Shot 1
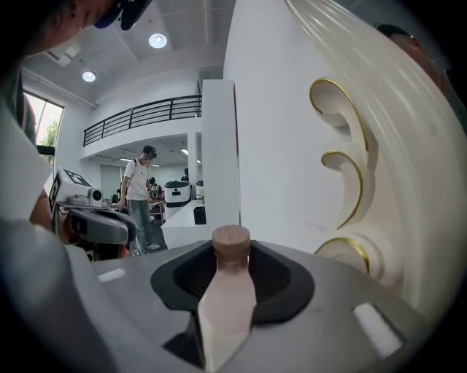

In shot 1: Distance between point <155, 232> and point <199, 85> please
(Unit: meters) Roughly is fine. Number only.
4.7

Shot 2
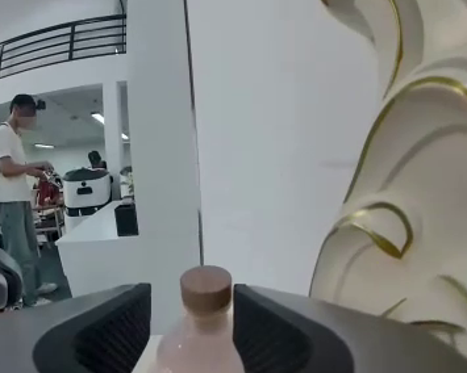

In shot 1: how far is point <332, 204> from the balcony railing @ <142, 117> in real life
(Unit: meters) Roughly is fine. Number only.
4.3

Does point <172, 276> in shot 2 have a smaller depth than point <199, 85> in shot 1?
Yes

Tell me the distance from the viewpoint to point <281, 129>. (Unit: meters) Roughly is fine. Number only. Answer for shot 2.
0.2

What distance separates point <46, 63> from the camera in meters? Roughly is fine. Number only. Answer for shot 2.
1.9

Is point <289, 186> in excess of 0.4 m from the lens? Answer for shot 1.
No

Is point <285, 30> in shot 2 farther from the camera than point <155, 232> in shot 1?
No

